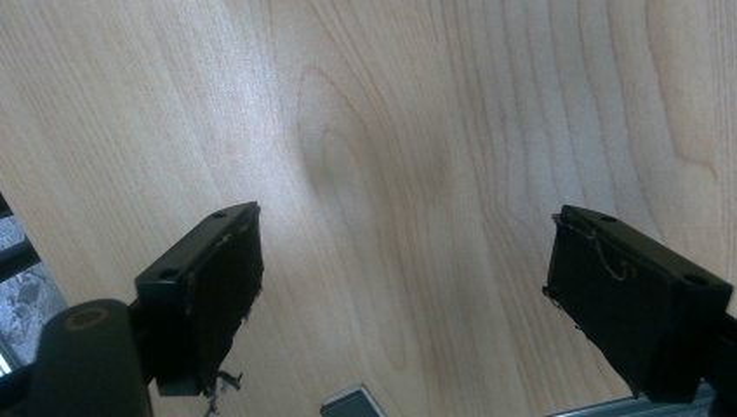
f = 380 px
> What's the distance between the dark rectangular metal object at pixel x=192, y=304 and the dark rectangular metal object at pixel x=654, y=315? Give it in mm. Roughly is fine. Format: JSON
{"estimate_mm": 99}
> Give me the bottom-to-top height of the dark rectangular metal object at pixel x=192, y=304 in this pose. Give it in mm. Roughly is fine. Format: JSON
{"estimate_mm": 68}
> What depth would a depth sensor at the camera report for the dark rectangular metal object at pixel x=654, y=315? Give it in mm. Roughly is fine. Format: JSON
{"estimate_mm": 81}
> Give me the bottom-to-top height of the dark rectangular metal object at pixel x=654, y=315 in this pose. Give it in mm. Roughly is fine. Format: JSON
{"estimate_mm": 70}
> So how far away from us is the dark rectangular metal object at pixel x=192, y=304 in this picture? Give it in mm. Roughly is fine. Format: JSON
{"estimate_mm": 79}
